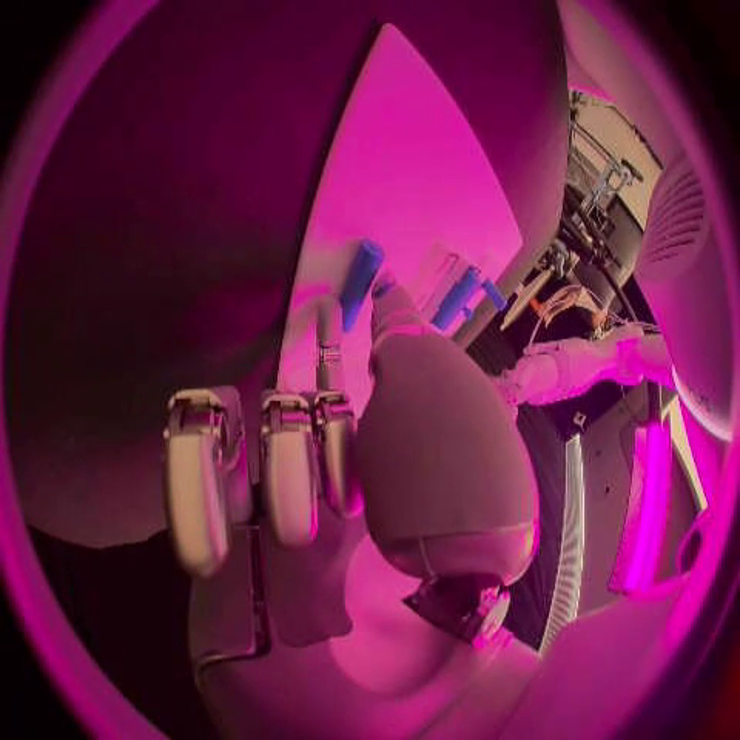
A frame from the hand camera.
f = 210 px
The camera sees pixel (333,145) at a depth of 64 mm.
Pixel (245,207) and the bar at (363,281) differ in depth, and the closer of them is pixel (245,207).
From the viewpoint of this photo, pixel (279,151) is 57 mm away.
In the comparison between pixel (447,178) and pixel (366,154), the closer to the camera is pixel (366,154).
Pixel (225,221) is at a depth of 63 mm.
In this image, the depth of pixel (433,176) is roughly 100 mm.
